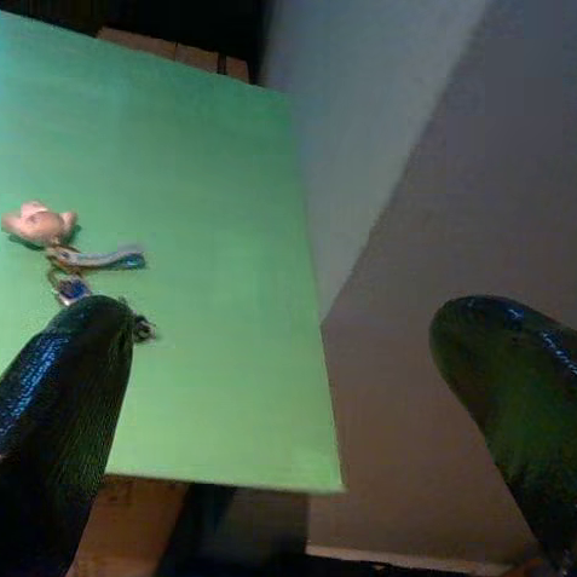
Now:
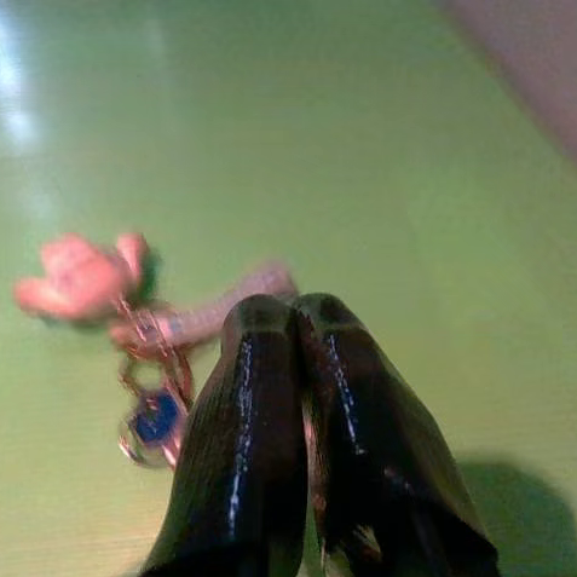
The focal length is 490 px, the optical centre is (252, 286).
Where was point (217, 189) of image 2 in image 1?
[122, 204]
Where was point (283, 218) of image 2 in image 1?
[152, 229]
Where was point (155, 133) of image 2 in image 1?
[96, 161]
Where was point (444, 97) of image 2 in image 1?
[265, 198]
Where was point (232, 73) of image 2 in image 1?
[154, 142]
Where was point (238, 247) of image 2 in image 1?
[123, 235]
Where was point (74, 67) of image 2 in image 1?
[54, 100]
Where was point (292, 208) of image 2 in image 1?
[158, 226]
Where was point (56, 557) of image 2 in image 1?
out of view
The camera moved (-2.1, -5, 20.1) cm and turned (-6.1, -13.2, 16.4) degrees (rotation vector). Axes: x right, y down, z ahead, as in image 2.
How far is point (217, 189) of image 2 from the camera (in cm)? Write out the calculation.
Match in image 1: (122, 204)
Lens distortion: small
Without the rotation = (122, 204) rotated by (6.1, 13.2, -16.4) degrees = (210, 178)
Parallax in y = 178 - 189 = -11 px
Pixels from centre = 178 - 286 = -108 px
Depth = (focal length * move down - pixels from centre * move ahead) / parallax = (490 * (-5) - (-108) * 20.1) / (-11) = (-2450 - (-2170.8)) / (-11) = -279.2 / (-11) = 25.4 cm
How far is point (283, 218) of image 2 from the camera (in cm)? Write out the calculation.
Match in image 1: (152, 229)
Lens distortion: small
Without the rotation = (152, 229) rotated by (6.1, 13.2, -16.4) degrees = (245, 192)
Parallax in x = 245 - 283 = -38 px
Pixels from centre = 245 - 252 = -7 px
Depth = (focal length * move right - pixels from centre * move ahead) / parallax = (490 * (-2.1) - (-7) * 20.1) / (-38) = (-1029 - (-140.7)) / (-38) = -888.3 / (-38) = 23.4 cm
